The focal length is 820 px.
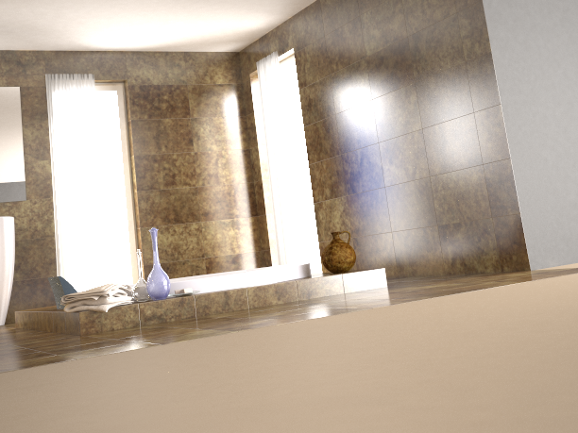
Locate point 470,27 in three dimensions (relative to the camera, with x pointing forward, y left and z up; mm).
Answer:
(5442, -1243, 1281)

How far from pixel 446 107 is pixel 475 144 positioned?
39 centimetres

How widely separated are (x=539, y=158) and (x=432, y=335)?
320 centimetres

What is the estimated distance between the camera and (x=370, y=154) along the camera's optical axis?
21.9ft

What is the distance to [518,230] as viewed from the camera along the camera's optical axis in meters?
5.28

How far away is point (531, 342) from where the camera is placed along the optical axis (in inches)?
82.3

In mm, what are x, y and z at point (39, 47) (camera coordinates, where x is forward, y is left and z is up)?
(7634, 2382, 1602)

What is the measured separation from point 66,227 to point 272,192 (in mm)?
1988

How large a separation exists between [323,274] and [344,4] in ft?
8.23

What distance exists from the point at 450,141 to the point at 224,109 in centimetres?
339

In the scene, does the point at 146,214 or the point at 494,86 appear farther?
the point at 146,214

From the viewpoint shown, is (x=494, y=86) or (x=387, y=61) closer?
(x=494, y=86)

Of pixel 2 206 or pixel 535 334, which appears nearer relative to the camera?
pixel 535 334

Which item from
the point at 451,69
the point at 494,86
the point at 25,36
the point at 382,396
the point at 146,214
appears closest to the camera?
the point at 382,396

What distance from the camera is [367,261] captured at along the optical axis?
6.87 meters

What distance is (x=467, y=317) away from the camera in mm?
2896

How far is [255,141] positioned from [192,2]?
207 centimetres

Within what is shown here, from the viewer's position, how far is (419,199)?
616 cm

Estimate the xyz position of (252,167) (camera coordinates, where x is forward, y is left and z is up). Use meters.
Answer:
(8.65, 0.38, 0.52)

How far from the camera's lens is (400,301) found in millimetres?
4019

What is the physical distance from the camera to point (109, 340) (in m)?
3.95

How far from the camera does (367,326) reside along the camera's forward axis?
302 cm

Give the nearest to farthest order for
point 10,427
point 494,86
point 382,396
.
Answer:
point 382,396, point 10,427, point 494,86
